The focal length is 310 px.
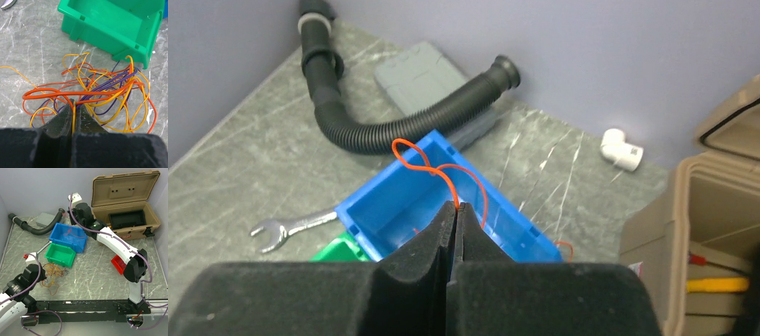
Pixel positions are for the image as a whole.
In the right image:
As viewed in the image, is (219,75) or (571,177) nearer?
(571,177)

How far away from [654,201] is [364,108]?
0.455 m

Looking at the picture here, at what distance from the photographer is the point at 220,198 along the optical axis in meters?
0.479

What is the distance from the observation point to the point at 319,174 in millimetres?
493

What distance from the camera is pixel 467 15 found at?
1.499 ft

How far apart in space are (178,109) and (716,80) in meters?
0.762

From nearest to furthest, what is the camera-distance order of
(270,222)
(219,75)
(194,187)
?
(270,222)
(194,187)
(219,75)

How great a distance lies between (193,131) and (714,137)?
741mm

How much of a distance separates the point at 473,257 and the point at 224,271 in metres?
0.057

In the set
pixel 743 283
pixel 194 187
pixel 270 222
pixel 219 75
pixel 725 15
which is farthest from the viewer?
pixel 219 75

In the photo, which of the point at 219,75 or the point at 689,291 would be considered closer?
the point at 689,291

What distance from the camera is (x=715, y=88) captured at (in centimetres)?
35.3

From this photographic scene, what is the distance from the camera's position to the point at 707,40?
0.317 meters

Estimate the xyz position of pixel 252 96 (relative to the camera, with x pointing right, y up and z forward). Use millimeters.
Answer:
(-376, 126, 558)

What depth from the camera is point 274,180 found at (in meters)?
0.490

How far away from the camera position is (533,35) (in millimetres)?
426

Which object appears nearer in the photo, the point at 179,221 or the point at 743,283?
the point at 743,283

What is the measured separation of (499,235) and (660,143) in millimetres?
277

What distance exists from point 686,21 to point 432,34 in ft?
1.195

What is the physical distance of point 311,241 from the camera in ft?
1.473

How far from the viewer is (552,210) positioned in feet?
1.515

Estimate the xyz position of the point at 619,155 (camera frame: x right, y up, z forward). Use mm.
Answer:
(234, 18, 466)

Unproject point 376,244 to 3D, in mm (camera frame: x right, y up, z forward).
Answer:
(-100, -88, 363)
